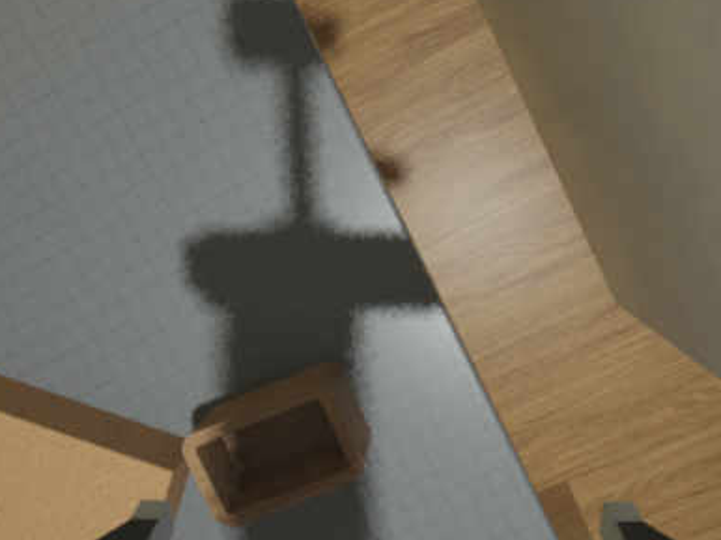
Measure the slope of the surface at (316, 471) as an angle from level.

About 89°.

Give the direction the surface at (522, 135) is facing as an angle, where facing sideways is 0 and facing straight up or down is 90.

About 90°.

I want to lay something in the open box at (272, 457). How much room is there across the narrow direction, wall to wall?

About 49 mm.

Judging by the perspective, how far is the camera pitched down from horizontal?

About 80°.

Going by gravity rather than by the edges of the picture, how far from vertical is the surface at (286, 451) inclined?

About 90°.

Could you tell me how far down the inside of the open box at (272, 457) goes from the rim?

About 43 mm.

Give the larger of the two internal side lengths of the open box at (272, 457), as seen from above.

About 87 mm.

